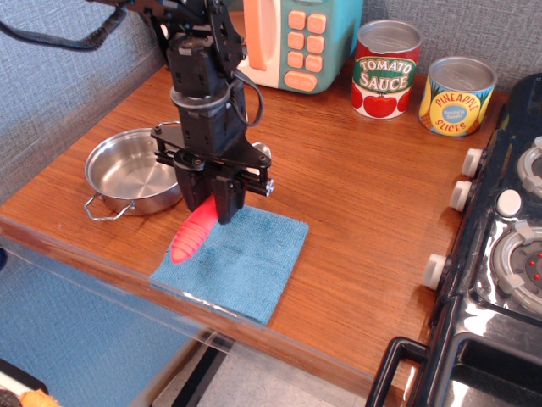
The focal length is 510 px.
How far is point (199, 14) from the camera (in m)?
0.283
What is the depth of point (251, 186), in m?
0.374
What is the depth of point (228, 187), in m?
0.373
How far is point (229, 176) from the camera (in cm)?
37.2
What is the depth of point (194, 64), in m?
0.322
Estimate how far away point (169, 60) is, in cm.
33.7
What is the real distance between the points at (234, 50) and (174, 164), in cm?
10.1
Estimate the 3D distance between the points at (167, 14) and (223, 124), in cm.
9.4
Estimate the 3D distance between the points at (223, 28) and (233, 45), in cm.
2.2
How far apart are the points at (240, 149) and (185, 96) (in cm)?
5.6
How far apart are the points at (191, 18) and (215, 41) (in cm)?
4.3
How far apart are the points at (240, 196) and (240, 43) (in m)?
0.121
